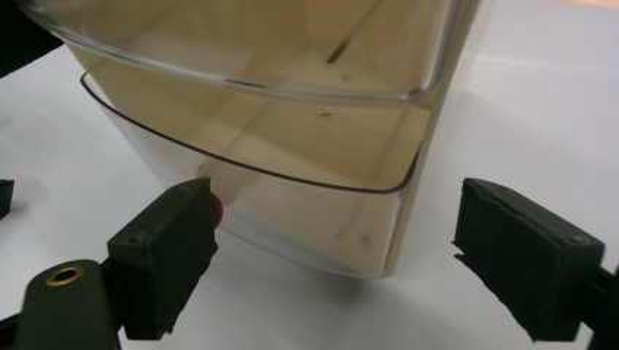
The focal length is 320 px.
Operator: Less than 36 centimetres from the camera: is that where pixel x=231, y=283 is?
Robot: yep
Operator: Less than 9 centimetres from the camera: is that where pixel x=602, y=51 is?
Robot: nope
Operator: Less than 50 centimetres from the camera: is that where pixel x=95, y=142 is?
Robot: yep
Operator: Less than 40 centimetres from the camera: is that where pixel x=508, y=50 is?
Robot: yep
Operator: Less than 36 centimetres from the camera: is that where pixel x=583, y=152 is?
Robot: yep
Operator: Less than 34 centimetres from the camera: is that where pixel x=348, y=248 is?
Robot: yep
